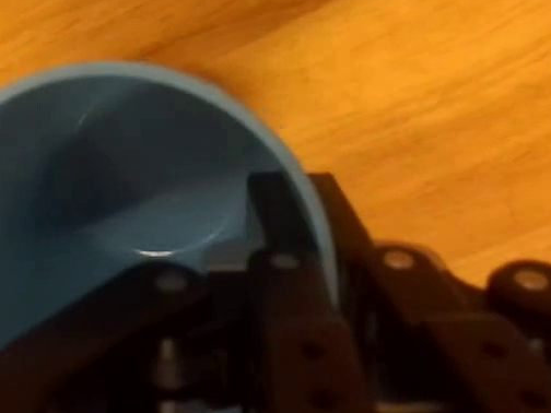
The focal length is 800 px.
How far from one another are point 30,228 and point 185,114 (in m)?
0.05

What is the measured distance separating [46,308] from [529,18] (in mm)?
138

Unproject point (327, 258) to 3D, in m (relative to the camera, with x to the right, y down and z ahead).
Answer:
(0.008, 0.009, 0.141)

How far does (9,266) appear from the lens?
7.12 inches

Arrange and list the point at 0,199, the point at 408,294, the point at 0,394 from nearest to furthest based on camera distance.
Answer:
the point at 0,394
the point at 408,294
the point at 0,199

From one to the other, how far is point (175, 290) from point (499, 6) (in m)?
0.13

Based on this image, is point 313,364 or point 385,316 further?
point 385,316

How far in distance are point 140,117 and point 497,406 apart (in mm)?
128

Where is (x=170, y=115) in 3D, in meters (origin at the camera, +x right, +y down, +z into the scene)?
(-0.027, -0.023, 0.201)

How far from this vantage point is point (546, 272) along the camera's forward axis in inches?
5.11

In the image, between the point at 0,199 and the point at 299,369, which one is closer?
the point at 299,369

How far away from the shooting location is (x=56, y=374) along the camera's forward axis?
0.320 ft

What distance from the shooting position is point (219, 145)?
0.682 feet

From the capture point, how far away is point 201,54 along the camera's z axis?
0.21m

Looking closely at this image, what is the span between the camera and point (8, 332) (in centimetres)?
17.3

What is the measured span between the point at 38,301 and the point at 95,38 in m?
0.07

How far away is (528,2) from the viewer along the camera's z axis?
204 mm

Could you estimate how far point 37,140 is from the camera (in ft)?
0.60

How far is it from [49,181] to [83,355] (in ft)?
0.34

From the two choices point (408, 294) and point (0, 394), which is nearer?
point (0, 394)

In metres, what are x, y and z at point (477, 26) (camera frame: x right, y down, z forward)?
(0.050, -0.045, 0.207)

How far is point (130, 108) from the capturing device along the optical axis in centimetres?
19.7

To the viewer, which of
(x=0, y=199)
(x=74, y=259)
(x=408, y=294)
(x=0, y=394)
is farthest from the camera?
(x=74, y=259)
